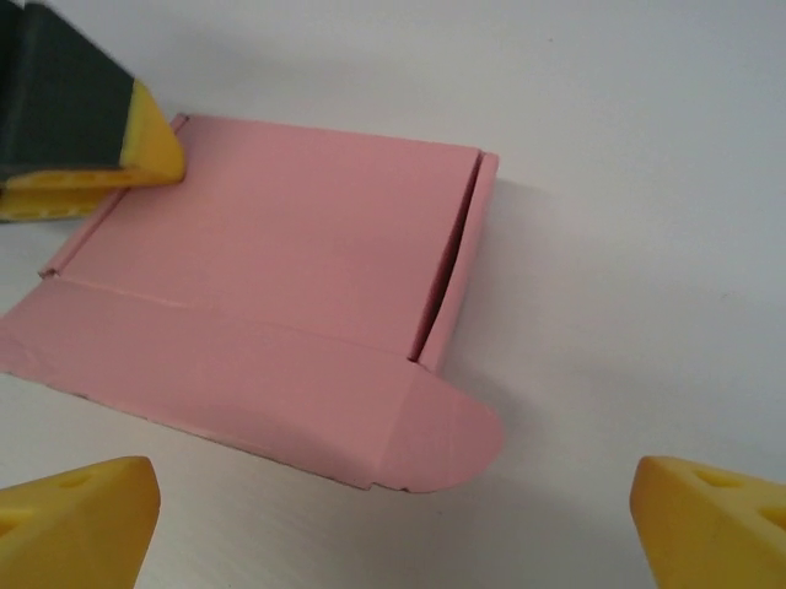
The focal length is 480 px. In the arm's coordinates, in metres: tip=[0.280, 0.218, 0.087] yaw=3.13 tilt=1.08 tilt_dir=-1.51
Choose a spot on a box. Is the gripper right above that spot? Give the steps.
Box: pixel (284, 246)
Spot straight below the gripper: (432, 536)
Error right in the image ≈ -0.048 m
Error up in the image ≈ 0.093 m
Image right, in the arm's axes = (cos(yaw), sin(yaw)) = (cos(3.13), sin(3.13)) = (-1.000, 0.012)
Image up, in the arm's axes = (-sin(yaw), cos(yaw)) = (-0.012, -1.000)
Move = error right × image right + error up × image up = -0.048 × (-1.000, 0.012) + 0.093 × (-0.012, -1.000) = (0.047, -0.094) m
New position = tip + move = (0.280, 0.218) + (0.047, -0.094) = (0.327, 0.124) m
Distance to move = √(0.047² + (-0.094)²) = 0.105 m
Lined up (within 0.02 m)? 0.105 ≥ 0.02, so no
